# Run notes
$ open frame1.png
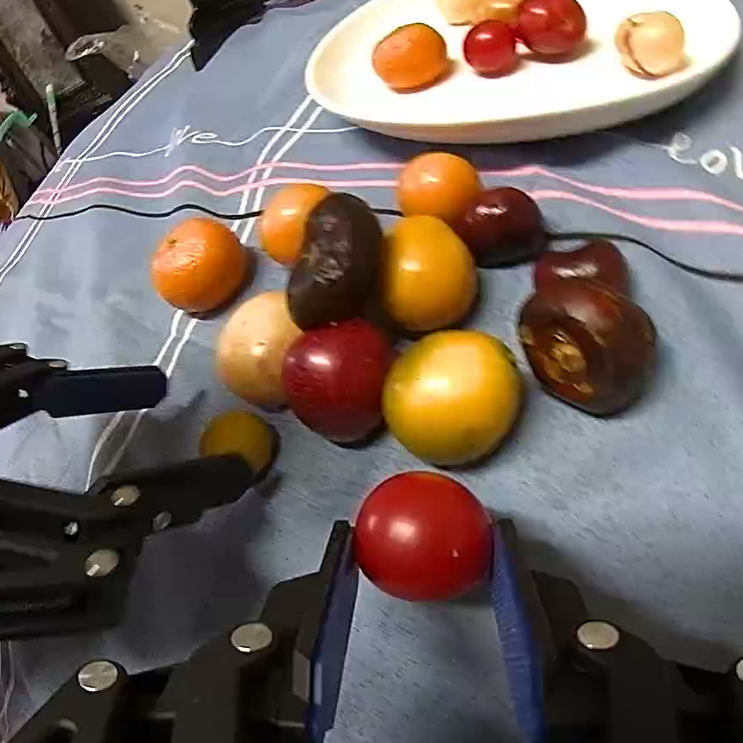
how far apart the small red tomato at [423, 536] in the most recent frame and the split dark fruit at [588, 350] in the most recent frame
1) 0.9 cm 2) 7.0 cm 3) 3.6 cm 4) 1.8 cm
2) 7.0 cm
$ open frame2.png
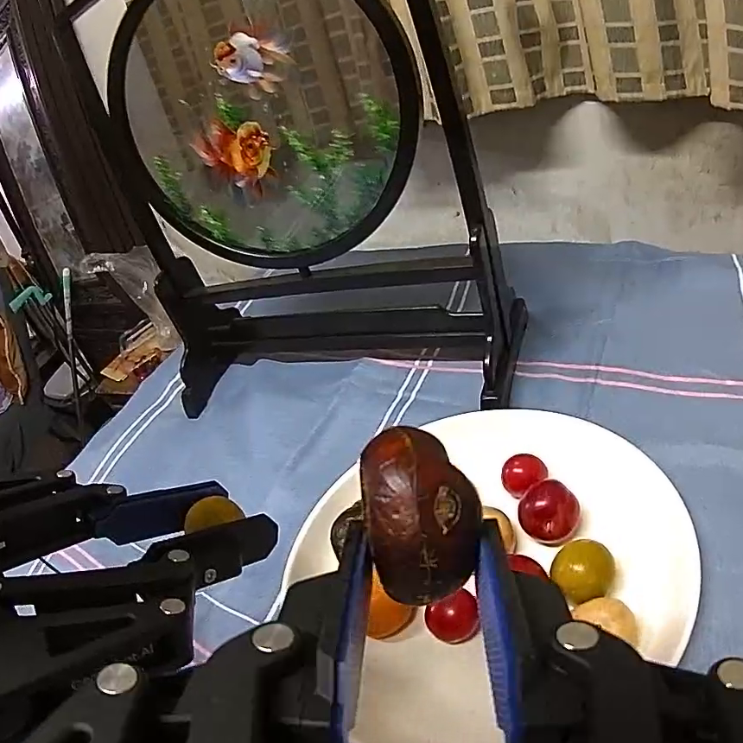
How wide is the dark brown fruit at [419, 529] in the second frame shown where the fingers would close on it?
2.6 cm
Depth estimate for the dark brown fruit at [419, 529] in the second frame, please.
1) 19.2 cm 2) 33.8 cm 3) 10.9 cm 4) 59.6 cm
3) 10.9 cm
